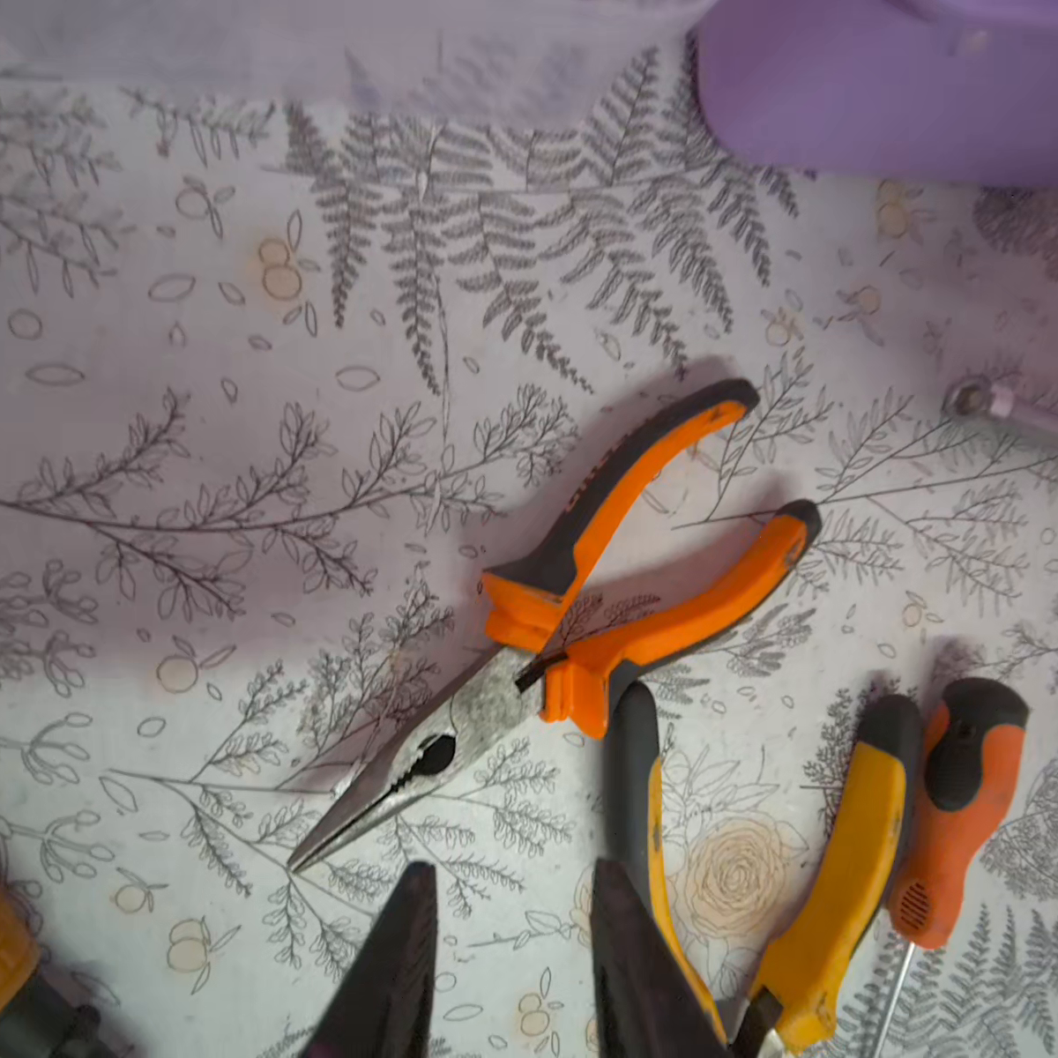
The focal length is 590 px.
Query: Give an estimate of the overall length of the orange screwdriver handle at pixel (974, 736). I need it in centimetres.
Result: 8.5 centimeters.
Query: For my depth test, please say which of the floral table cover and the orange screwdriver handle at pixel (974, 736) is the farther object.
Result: The orange screwdriver handle.
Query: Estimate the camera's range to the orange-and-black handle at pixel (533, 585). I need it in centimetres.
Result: 14.3 centimeters.
